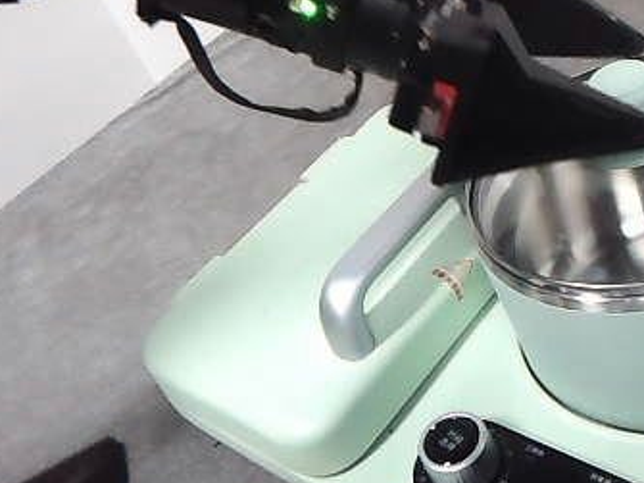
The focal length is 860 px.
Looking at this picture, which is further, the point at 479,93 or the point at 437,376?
the point at 437,376

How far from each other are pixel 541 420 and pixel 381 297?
0.318ft

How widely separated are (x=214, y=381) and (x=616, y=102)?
24.9cm

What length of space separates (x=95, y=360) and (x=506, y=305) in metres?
0.385

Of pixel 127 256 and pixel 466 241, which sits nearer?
pixel 466 241

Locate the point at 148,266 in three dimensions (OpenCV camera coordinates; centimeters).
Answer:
(-14.0, 2.1, 73.5)

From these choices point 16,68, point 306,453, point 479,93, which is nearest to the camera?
point 479,93

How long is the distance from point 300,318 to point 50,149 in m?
1.220

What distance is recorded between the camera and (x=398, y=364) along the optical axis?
16.58 inches

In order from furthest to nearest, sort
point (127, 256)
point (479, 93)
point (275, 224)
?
1. point (127, 256)
2. point (275, 224)
3. point (479, 93)

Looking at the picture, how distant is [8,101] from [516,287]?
52.16 inches

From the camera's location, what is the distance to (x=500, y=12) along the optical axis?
0.319m

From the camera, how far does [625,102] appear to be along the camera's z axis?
1.097 ft

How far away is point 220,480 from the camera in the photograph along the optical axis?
20.72 inches

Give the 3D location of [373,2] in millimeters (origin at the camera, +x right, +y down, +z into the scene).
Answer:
(19, -87, 316)

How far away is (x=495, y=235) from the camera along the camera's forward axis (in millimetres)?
389

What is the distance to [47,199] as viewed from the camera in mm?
900

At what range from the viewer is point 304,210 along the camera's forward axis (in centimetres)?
53.7

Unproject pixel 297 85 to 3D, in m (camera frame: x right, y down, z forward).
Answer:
(-0.024, -0.154, 0.869)

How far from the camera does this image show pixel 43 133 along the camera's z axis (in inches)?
61.53

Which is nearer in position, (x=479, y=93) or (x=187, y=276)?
(x=479, y=93)

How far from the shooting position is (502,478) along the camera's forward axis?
0.372 meters

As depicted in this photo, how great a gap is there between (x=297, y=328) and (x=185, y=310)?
0.285ft
